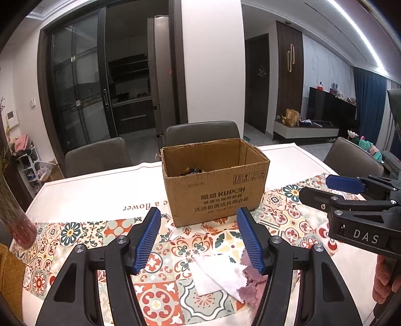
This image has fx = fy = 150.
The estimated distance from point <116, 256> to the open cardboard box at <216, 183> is 0.26 m.
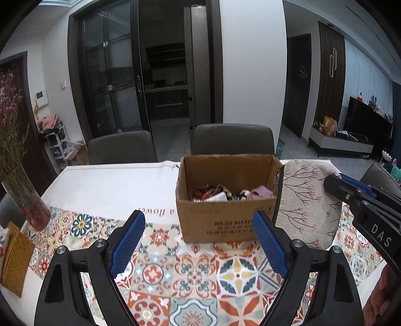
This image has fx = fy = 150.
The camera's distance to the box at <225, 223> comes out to 0.28 m.
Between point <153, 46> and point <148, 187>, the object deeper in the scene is point <153, 46>.
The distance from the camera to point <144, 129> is 1.48 m.
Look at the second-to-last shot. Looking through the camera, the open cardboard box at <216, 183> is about 0.31 m away.
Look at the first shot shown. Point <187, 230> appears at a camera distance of 0.36 m.
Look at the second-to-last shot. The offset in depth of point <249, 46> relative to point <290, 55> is 0.74 m.
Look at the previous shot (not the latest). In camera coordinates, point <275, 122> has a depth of 2.41 m.
